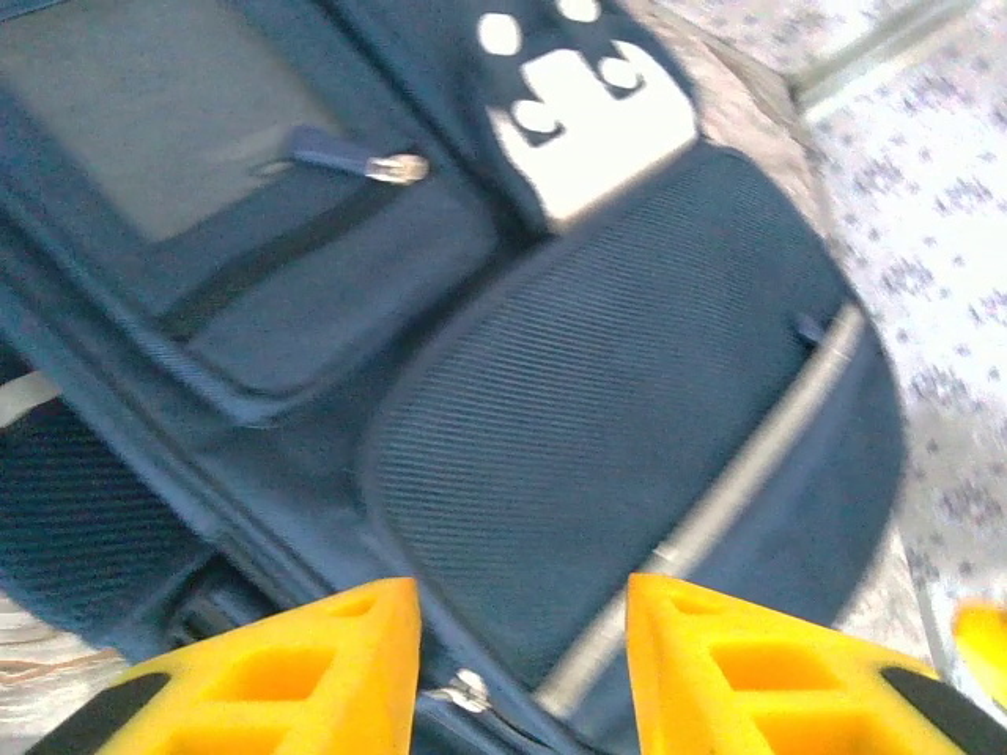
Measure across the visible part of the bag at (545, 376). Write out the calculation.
Actual size ≈ 32.0 cm
Endpoints: (51, 376), (889, 376)
Apparent size = 889 - 51 = 838 px
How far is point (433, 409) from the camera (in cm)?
18.0
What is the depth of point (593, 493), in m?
0.20
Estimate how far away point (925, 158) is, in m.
0.61
